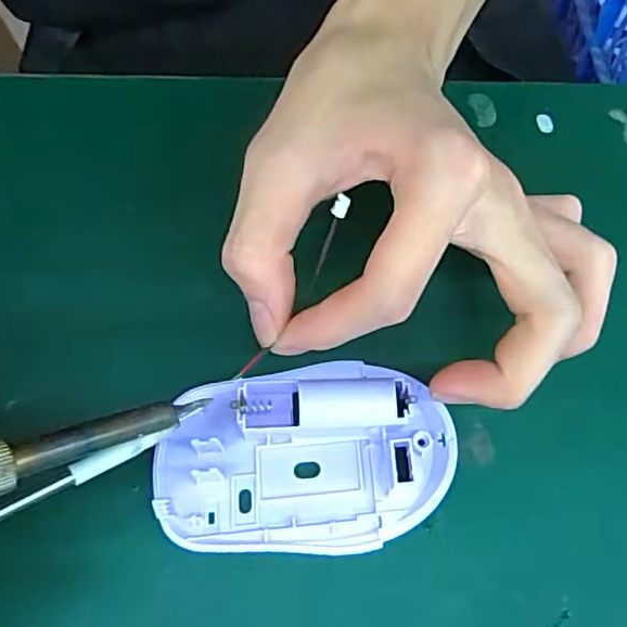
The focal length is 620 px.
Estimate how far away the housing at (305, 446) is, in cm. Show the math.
Endpoints: (153, 457), (458, 457)
True span ≈ 10.1 cm
Span in the image = 458 − 153 = 305 px
Distance = focal length × true span / span in the image = 620 × 10.1 / 305 = 20.5 cm
